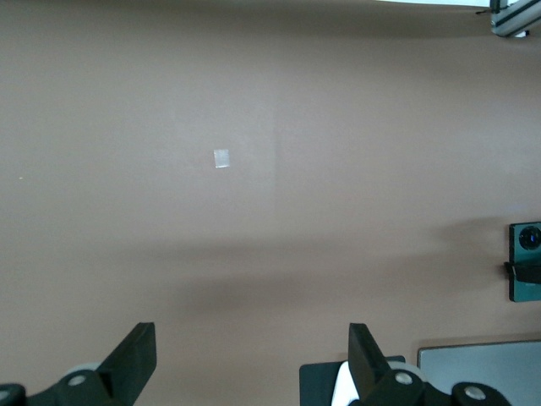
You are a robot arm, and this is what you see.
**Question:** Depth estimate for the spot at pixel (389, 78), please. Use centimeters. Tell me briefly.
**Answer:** 58.4 cm from the camera.

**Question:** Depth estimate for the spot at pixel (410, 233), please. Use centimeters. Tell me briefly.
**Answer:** 61.1 cm from the camera.

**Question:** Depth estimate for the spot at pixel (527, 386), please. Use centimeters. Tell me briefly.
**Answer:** 65.6 cm from the camera.

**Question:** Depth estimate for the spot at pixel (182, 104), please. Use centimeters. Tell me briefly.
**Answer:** 54.9 cm from the camera.

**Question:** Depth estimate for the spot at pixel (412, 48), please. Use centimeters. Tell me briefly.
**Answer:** 58.4 cm from the camera.

